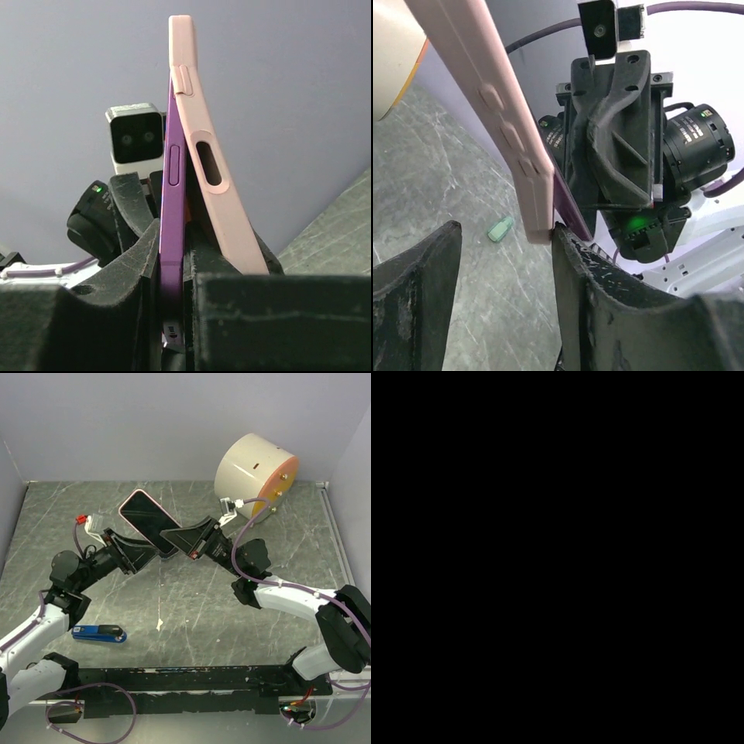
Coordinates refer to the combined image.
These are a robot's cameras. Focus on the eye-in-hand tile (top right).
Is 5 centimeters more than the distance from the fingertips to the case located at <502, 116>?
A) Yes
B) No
B
